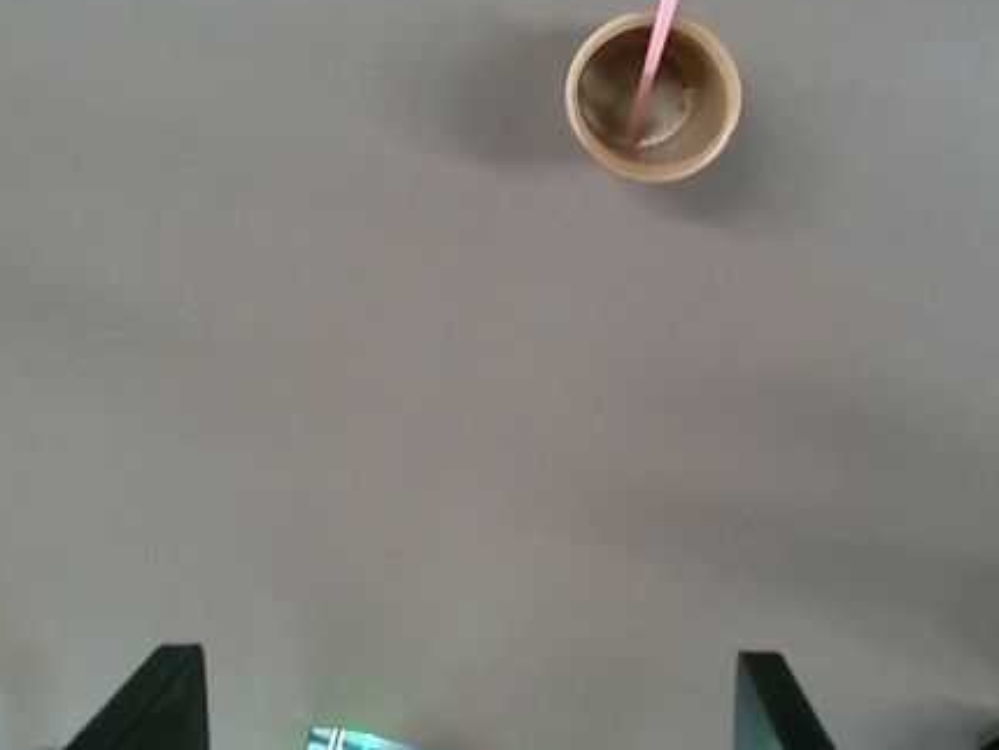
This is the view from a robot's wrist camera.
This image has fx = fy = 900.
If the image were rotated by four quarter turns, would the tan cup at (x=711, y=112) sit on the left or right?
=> Right
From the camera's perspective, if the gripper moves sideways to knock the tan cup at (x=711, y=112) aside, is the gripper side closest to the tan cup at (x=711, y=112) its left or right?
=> Right
